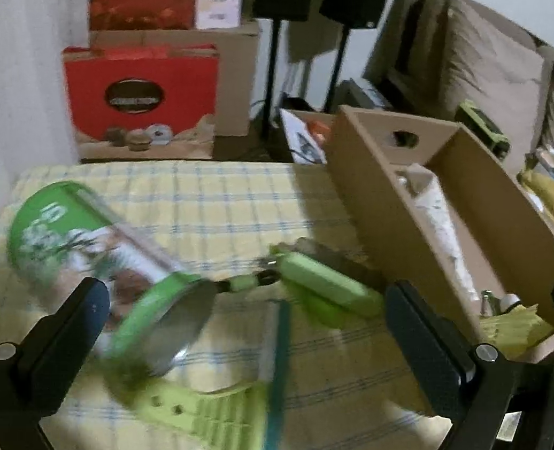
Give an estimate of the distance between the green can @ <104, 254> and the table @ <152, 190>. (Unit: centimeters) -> Around 19.0cm.
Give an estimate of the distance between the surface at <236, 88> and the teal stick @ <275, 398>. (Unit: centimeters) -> Around 62.7cm.
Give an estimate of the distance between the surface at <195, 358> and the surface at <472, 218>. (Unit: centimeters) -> Around 41.8cm.
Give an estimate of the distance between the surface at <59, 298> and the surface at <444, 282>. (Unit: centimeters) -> Around 27.4cm.
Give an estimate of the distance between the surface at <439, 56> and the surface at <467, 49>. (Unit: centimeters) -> Around 10.5cm.
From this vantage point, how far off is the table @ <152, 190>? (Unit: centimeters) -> Around 36.0cm.
